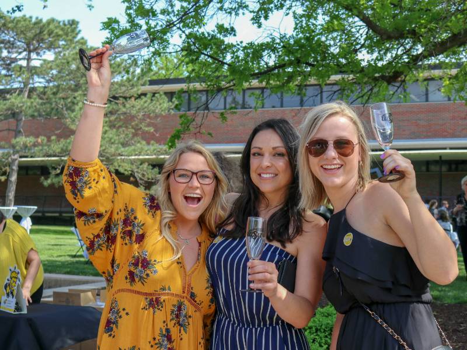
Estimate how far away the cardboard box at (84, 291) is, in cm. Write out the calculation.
Endpoints: (68, 289), (96, 297)
True size ~ 34.1 cm
Apparent size = sqrt((96 - 68)**2 + (297 - 289)**2) = 29 px
Focal length ~ 520 px
Distance from the camera = focal length * true size / apparent size = 520 * 34.1 / 29 = 611.4 cm
